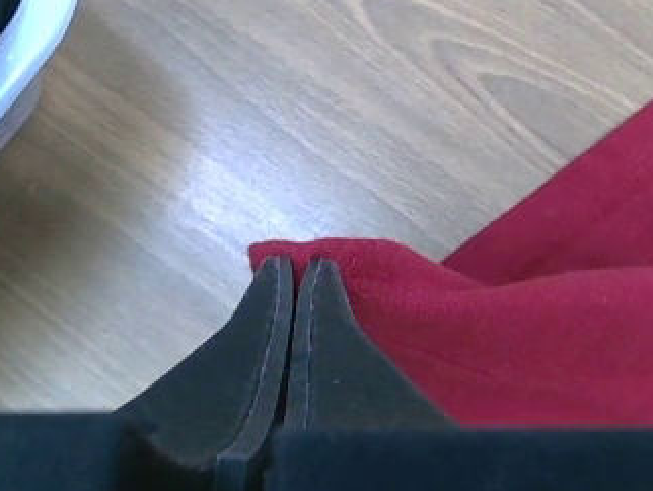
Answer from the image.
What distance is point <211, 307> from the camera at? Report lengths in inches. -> Estimated at 11.9 in.
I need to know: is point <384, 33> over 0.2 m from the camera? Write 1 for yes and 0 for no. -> 1
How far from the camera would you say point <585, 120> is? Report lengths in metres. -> 0.314 m or so.
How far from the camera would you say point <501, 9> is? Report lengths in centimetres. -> About 31.8 cm.
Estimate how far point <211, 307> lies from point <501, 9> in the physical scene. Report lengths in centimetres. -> About 16.7 cm.
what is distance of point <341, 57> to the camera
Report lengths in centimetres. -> About 31.4 cm from the camera.
